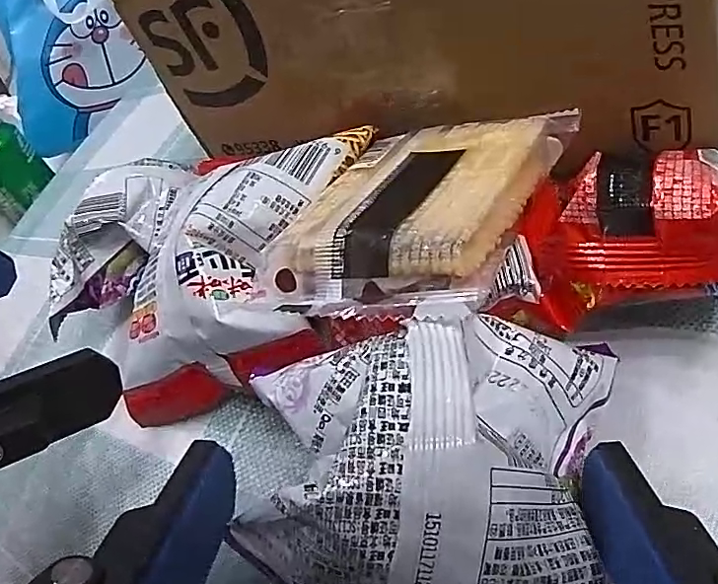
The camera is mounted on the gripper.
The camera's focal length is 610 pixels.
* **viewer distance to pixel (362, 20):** 19 centimeters
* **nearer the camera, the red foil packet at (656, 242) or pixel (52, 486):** the red foil packet at (656, 242)
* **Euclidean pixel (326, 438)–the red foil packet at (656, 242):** 9 centimeters
